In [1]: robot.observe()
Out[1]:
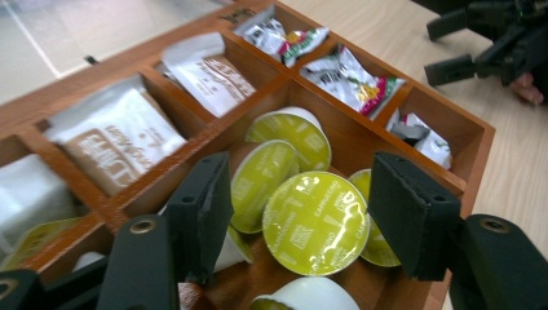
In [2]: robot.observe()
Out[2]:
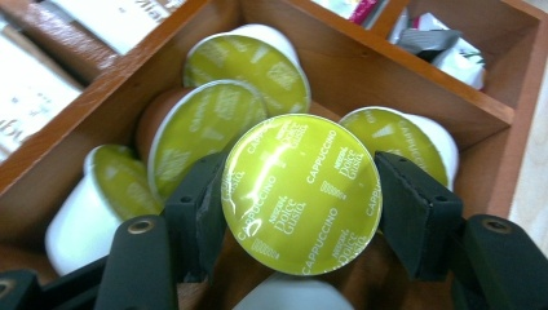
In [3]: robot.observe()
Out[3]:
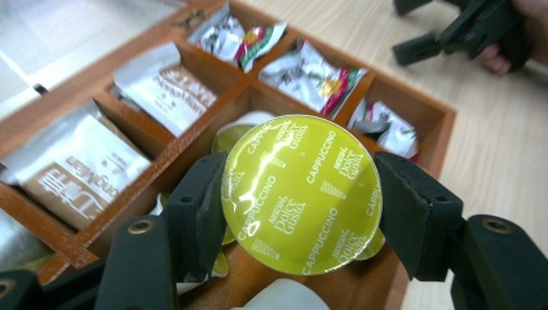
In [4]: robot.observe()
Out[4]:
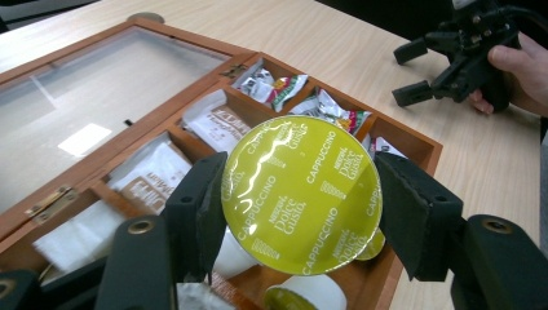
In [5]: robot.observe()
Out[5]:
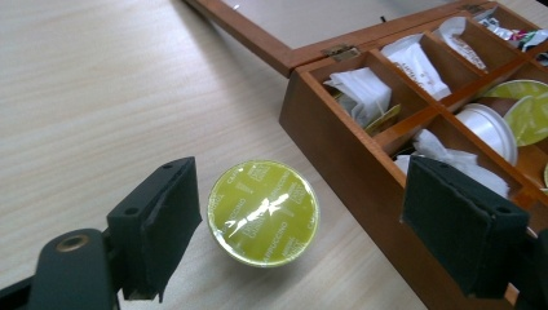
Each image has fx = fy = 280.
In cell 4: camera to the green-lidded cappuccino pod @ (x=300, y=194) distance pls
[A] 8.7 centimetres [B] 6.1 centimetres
A
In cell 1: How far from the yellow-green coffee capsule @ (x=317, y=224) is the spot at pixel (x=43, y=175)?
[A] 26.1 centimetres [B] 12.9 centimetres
B
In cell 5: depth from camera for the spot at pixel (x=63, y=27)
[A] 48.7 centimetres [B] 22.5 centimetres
B
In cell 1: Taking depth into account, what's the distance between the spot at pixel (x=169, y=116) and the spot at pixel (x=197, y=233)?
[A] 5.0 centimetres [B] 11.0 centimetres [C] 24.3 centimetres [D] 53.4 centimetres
B
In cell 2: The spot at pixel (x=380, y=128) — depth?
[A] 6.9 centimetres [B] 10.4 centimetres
B
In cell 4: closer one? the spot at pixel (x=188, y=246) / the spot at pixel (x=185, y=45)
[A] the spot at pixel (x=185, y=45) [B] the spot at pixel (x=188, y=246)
B
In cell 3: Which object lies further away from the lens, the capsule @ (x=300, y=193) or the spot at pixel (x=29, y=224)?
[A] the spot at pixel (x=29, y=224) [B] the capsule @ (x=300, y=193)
A
